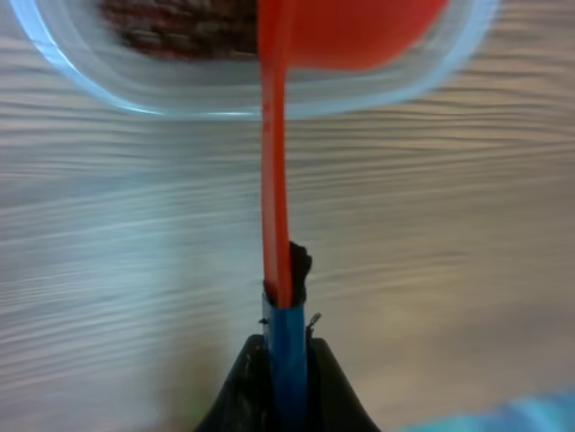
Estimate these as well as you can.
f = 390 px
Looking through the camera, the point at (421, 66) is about 22.4 centimeters away.
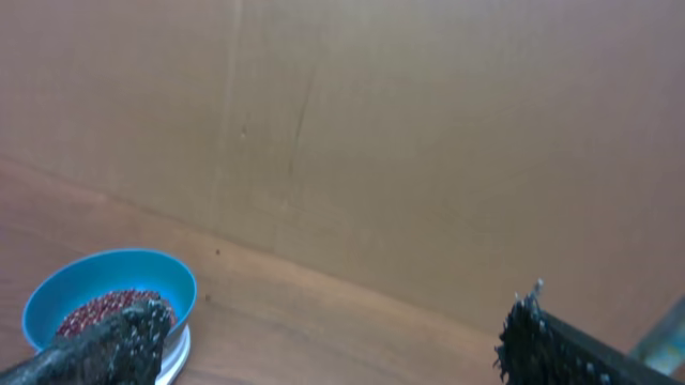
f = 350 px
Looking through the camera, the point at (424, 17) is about 48.6 centimeters away.
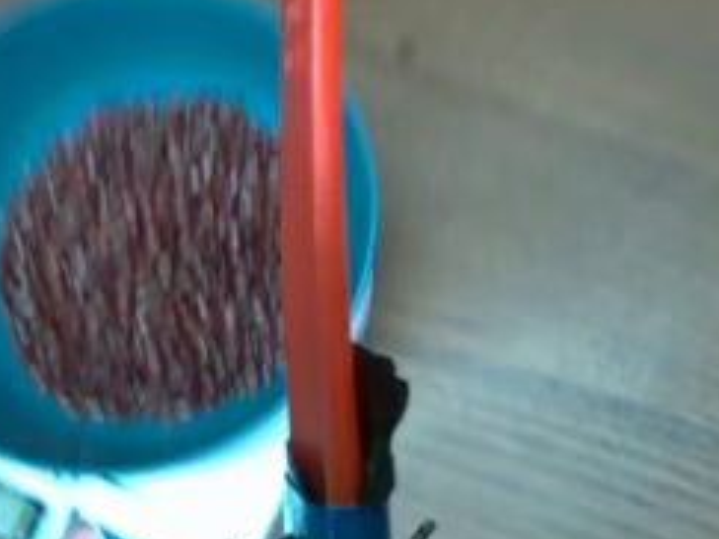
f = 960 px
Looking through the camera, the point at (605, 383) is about 38.5 centimeters away.
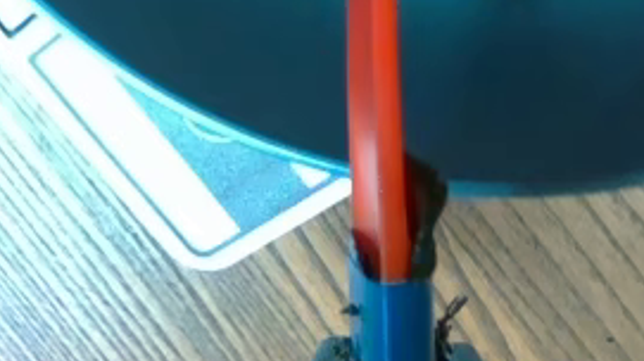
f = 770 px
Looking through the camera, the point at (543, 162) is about 10.3 centimeters away.
